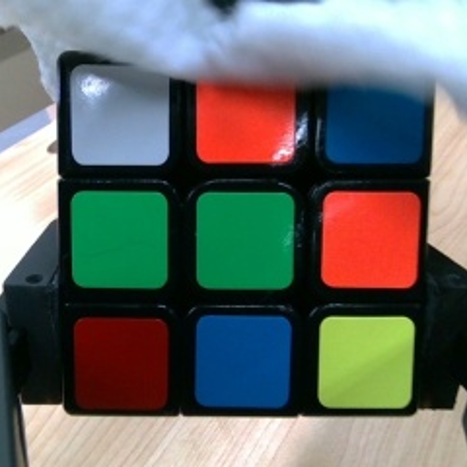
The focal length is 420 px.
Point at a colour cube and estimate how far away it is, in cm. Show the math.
Position in the image: (244, 189)
Edge pixels: (61, 233), (425, 233)
Apparent span = 425 - 61 = 364 px
True span: about 6.2 cm
Depth = focal length * true span / apparent span = 420 * 6.2 / 364 = 7.2 cm
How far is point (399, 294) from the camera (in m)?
0.072
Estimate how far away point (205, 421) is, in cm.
19.1
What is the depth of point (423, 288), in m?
0.072
